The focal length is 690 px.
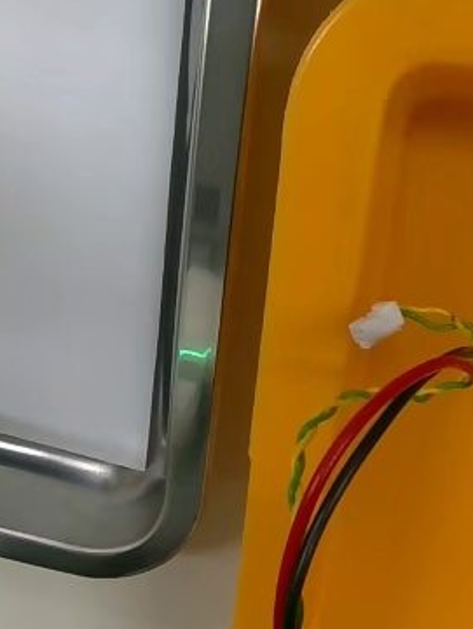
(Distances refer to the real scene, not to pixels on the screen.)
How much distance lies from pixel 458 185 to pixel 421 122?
0.060ft

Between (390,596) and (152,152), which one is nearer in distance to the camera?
(152,152)

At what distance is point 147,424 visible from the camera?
21.8cm

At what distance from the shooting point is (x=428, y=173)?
0.18m

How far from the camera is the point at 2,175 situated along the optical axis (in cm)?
20.6

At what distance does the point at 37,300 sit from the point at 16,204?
29 mm

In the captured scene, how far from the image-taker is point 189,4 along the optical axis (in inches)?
7.07

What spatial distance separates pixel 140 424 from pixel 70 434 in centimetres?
2.5

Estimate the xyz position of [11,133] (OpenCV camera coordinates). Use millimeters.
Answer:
(-62, -50, 202)

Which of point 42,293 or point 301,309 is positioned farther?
point 42,293

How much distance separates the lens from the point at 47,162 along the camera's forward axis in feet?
0.66

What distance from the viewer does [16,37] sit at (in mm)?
193

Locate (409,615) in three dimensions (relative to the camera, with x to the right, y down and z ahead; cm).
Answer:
(5.7, 10.0, 21.7)

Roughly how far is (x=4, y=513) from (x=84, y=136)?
0.378 feet

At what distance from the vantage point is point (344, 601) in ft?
0.73

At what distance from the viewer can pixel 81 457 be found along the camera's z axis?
0.745 feet

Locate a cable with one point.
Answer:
[362, 445]

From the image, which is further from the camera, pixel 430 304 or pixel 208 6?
pixel 430 304
